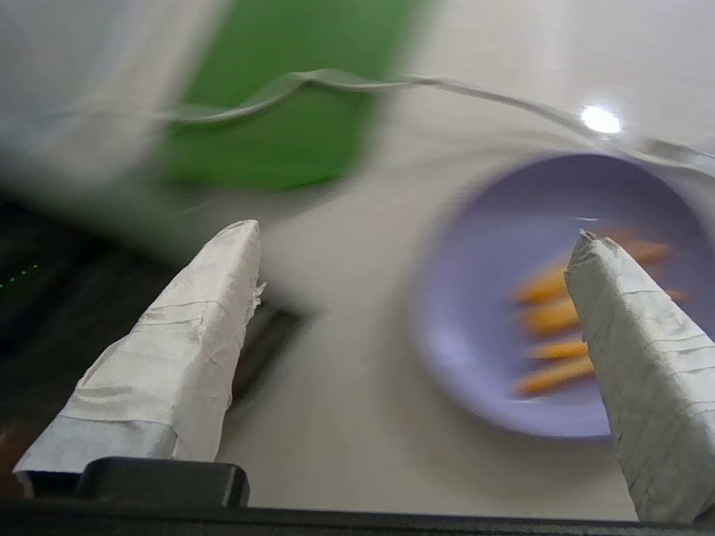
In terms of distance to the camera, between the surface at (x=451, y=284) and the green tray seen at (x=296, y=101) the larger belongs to the green tray seen at (x=296, y=101).
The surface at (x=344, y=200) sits eighteen inches from the camera.
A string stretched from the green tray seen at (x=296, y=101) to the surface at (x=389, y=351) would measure twelve inches.
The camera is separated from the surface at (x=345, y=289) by seventeen inches.
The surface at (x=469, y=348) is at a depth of fourteen inches.
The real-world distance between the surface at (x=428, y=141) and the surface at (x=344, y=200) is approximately four inches.
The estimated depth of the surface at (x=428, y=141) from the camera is eighteen inches.
